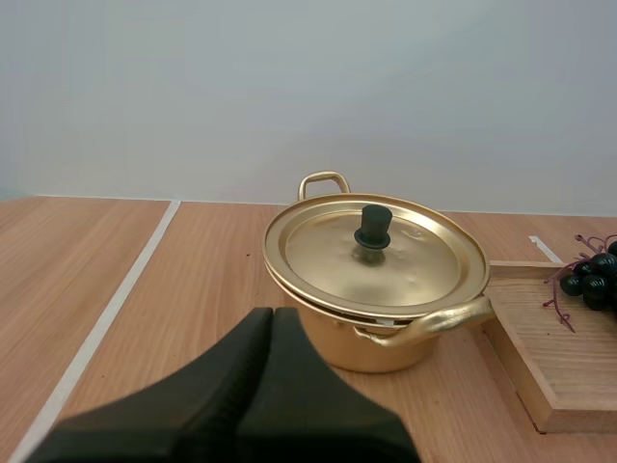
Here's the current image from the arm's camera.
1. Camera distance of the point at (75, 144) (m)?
0.444 m
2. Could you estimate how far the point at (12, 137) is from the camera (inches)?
17.2 in
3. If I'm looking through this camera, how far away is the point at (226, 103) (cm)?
42.5 cm
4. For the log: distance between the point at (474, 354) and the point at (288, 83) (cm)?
32.7 cm
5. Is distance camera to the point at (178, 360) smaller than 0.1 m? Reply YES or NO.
NO
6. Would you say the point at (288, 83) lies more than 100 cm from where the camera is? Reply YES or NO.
NO
